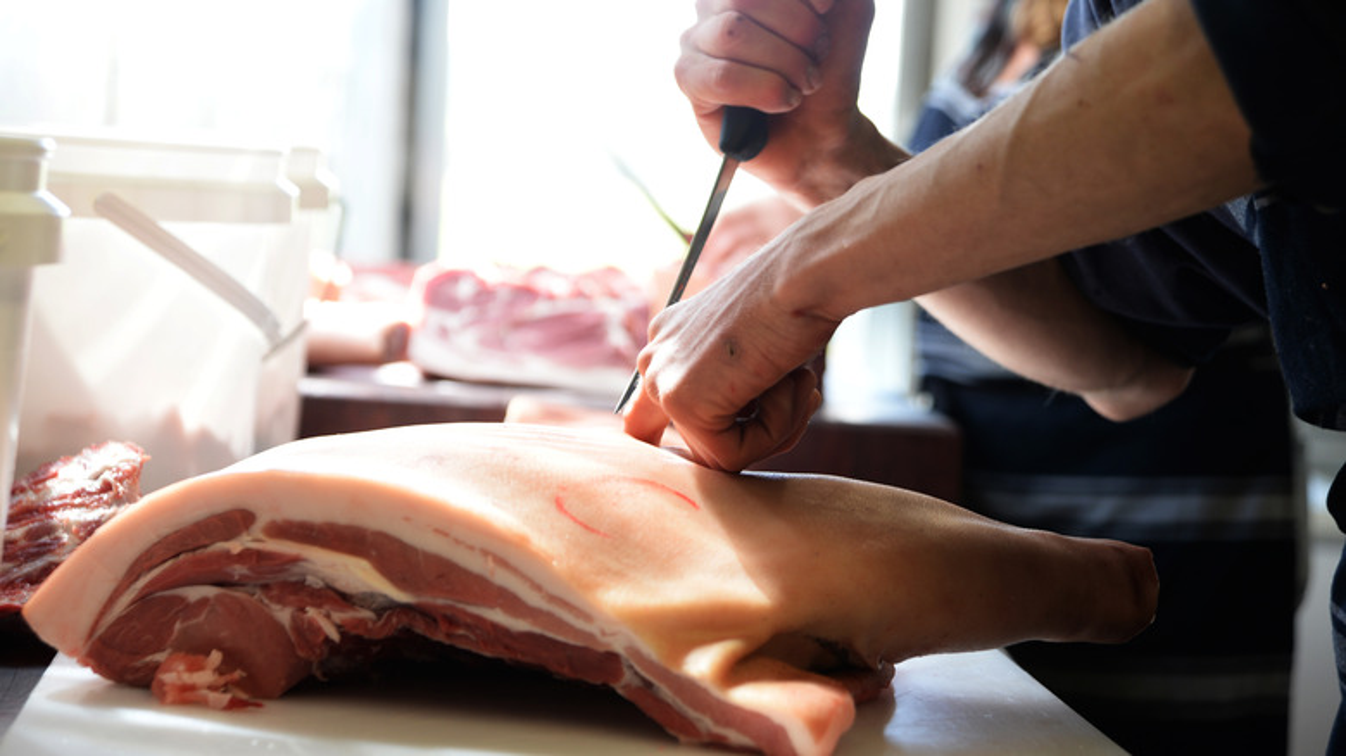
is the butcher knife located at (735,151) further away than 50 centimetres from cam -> yes
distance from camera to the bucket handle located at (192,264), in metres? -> 1.280 metres
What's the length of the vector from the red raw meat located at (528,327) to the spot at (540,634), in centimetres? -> 105.7 centimetres
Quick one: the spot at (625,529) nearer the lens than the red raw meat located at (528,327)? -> yes
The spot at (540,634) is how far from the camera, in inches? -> 39.8 inches
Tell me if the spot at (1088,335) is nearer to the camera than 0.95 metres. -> no
